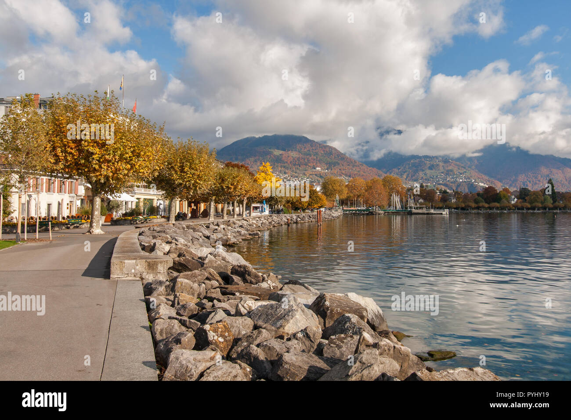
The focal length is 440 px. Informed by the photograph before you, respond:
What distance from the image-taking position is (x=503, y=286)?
20.7 metres

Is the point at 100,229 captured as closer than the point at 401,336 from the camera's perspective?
No

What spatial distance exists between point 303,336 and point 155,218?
5295cm

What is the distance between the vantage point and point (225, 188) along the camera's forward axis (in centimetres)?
6662

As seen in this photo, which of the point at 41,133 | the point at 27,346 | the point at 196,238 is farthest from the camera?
the point at 196,238

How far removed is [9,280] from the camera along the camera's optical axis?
41.5ft

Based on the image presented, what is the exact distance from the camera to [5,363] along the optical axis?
604cm

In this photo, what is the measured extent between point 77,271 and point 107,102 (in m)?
21.3

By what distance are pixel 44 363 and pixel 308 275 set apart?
18166mm

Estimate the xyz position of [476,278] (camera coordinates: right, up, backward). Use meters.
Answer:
(10.08, -3.60, -22.94)

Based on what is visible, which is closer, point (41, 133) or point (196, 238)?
point (41, 133)

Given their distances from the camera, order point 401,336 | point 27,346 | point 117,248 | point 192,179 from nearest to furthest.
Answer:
1. point 27,346
2. point 401,336
3. point 117,248
4. point 192,179

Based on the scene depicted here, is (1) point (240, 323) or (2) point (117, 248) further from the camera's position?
(2) point (117, 248)

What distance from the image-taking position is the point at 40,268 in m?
14.9

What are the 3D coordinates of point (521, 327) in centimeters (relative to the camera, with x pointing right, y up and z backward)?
(748, -371, -1379)

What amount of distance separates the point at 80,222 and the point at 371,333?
38283 mm

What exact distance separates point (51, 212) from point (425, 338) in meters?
51.8

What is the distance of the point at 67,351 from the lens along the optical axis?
21.4 ft

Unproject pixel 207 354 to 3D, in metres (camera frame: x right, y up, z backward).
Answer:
(-1.20, -2.21, -6.66)

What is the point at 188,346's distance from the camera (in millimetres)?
7383

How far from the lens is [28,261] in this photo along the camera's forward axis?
1680cm

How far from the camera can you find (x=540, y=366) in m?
10.4

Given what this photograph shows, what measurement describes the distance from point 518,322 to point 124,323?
41.1 feet
